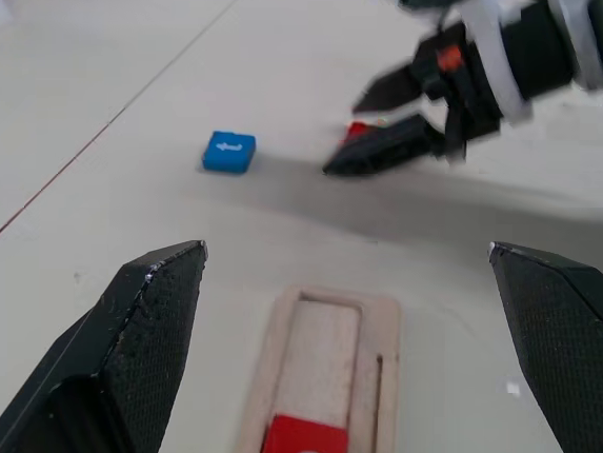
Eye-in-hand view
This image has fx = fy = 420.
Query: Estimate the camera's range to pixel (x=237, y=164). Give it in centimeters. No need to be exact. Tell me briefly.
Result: Along the camera's viewing axis, pixel (x=237, y=164) is 27 cm out.
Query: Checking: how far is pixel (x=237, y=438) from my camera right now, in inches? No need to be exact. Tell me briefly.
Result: The camera is separated from pixel (x=237, y=438) by 6 in.
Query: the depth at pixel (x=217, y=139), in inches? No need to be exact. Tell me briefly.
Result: The distance between the lens and pixel (x=217, y=139) is 11 in.
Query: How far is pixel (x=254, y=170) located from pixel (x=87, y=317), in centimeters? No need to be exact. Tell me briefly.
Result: The estimated distance from pixel (x=87, y=317) to pixel (x=254, y=170) is 22 cm.
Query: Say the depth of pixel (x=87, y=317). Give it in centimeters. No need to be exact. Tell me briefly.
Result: The estimated depth of pixel (x=87, y=317) from the camera is 7 cm.
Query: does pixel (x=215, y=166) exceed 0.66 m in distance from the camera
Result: no
